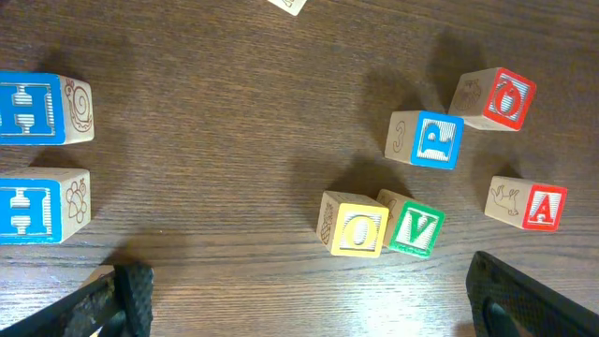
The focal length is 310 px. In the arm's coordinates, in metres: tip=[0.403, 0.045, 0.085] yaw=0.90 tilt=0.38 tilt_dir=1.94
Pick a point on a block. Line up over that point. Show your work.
Block: at (47, 110)
Spot straight below the gripper: (267, 203)
Error right in the picture ≈ -0.098 m
Error up in the picture ≈ 0.053 m
Picture right, in the arm's axes = (cos(yaw), sin(yaw)) = (cos(0.90), sin(0.90)) = (0.622, 0.783)
Picture up, in the arm's axes = (-sin(yaw), cos(yaw)) = (-0.783, 0.622)
Move = error right × picture right + error up × picture up = -0.098 × (0.622, 0.783) + 0.053 × (-0.783, 0.622) = (-0.102, -0.044) m
Goal = tip + move = (0.403, 0.045) + (-0.102, -0.044) = (0.301, 0.001) m
Length of the move = √((-0.102)² + (-0.044)²) = 0.111 m
Lined up before moving (within 0.02 m)? 0.111 ≥ 0.02, so no
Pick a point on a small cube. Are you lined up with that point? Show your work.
Small cube: at (525, 202)
Spot straight below the gripper: (267, 203)
Error right in the picture ≈ 0.162 m
Error up in the picture ≈ 0.001 m
Picture right, in the arm's axes = (cos(yaw), sin(yaw)) = (cos(0.90), sin(0.90)) = (0.622, 0.783)
Picture up, in the arm's axes = (-sin(yaw), cos(yaw)) = (-0.783, 0.622)
Move = error right × picture right + error up × picture up = 0.162 × (0.622, 0.783) + 0.001 × (-0.783, 0.622) = (0.100, 0.127) m
Goal = tip + move = (0.403, 0.045) + (0.100, 0.127) = (0.503, 0.172) m
Length of the move = √(0.100² + 0.127²) = 0.162 m
Lined up (within 0.02 m)? 0.162 ≥ 0.02, so no
